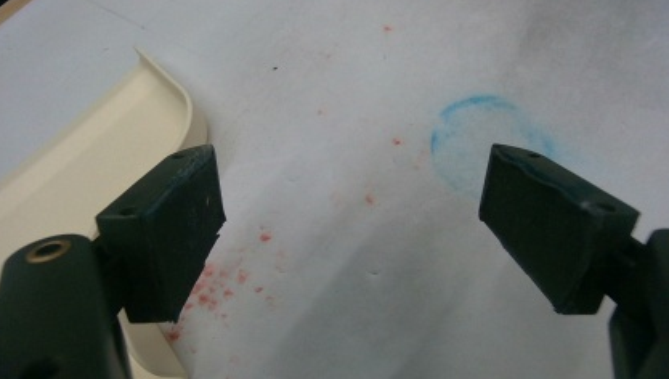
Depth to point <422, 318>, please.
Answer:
11.8 centimeters
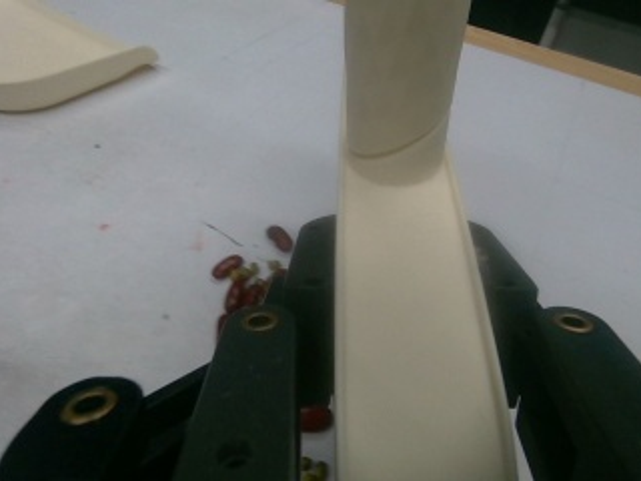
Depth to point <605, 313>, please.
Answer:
18.1 centimeters
